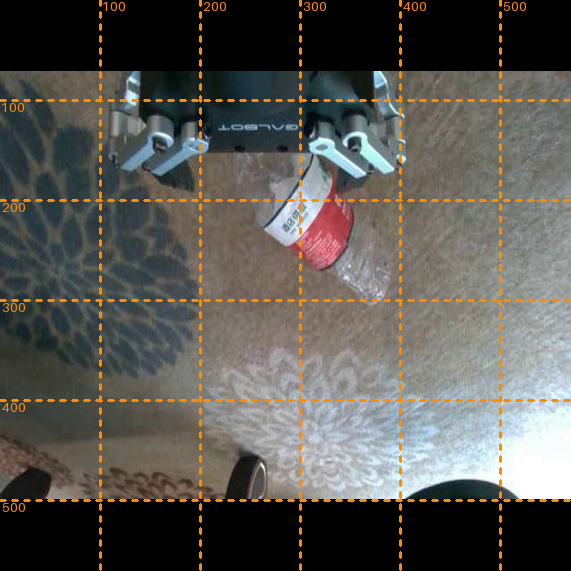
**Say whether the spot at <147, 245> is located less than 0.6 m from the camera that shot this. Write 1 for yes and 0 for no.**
1

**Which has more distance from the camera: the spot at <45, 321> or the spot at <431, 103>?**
spot at <45, 321>

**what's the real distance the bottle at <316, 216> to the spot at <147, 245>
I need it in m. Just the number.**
0.225

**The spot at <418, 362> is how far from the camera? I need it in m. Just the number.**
0.413

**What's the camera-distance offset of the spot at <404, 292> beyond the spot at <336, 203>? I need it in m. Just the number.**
0.114

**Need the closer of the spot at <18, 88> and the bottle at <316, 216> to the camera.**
bottle at <316, 216>

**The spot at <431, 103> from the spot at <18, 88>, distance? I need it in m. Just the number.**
0.359

